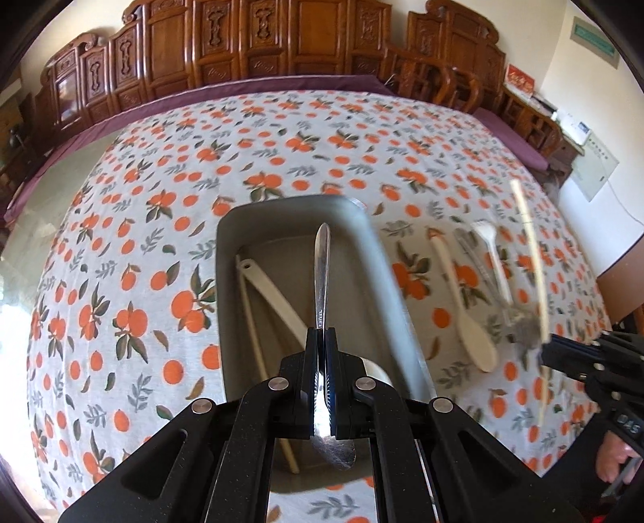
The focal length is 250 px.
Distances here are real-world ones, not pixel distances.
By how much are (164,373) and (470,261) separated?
1.104 ft

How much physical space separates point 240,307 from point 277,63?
117.7 centimetres

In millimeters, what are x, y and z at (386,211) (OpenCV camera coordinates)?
(76, -73, 279)

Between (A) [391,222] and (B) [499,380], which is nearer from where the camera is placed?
(B) [499,380]

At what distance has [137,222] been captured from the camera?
246mm

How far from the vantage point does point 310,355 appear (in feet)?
0.325

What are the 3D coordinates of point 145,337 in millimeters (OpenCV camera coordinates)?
(-164, 59, 182)

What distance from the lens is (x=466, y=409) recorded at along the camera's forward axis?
6.76 inches

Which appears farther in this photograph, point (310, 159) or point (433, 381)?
point (310, 159)

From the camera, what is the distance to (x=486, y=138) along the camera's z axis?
0.472 m

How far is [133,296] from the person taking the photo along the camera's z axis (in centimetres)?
19.9

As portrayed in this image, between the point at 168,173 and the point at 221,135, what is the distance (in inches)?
4.62

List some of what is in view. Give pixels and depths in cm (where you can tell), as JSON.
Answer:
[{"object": "slim polished steel utensil", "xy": [322, 278]}, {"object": "grey rectangular metal tray", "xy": [387, 282], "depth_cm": 18.0}]

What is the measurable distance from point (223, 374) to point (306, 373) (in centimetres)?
6.9

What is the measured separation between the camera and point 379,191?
297 millimetres

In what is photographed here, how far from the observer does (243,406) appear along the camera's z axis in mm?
68

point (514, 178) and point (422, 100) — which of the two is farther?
point (422, 100)

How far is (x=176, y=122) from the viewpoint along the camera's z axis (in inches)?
15.16
